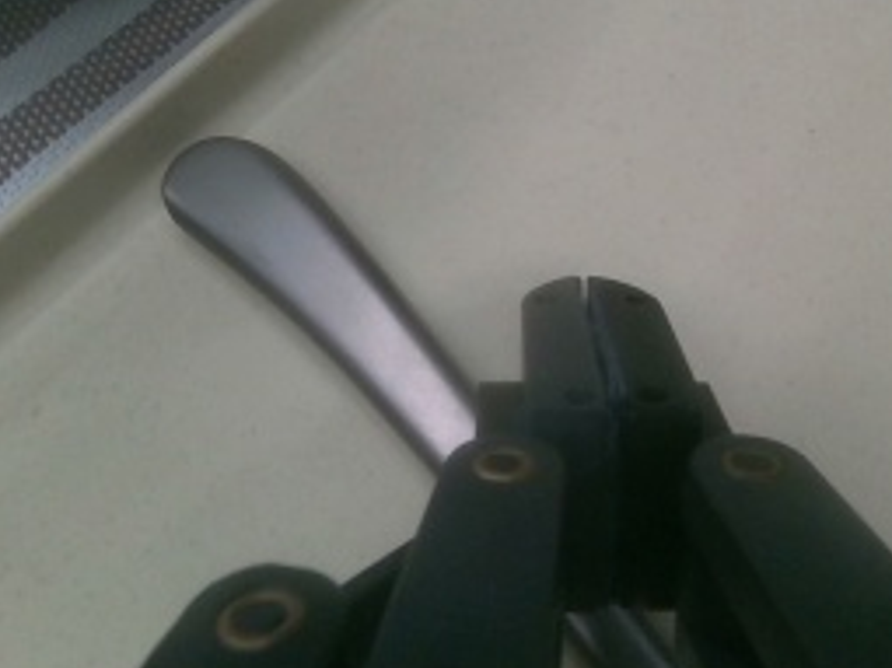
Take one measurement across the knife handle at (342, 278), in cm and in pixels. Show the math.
Real span ≈ 1.5 cm
Opposite edges: (298, 324), (366, 254)
Apparent span = √((366 - 298)² + (324 - 254)²) = 98 px
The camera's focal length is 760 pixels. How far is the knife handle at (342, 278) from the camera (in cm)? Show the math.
Depth = focal length · real span / apparent span = 760 · 1.5 / 98 = 11.6 cm
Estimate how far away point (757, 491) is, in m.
0.07
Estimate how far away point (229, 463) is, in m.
0.11
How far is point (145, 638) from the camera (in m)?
0.10
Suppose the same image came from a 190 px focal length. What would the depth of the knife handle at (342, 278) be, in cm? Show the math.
Depth = focal length · real span / apparent span = 190 · 1.5 / 98 = 2.9 cm
